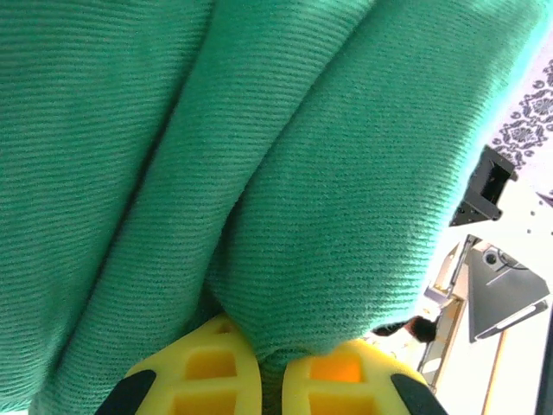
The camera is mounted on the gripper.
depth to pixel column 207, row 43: 7.5 centimetres
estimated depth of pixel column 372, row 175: 7.2 centimetres
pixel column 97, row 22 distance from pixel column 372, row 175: 6.5 centimetres
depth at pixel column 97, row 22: 6.8 centimetres
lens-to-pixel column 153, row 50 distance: 7.4 centimetres
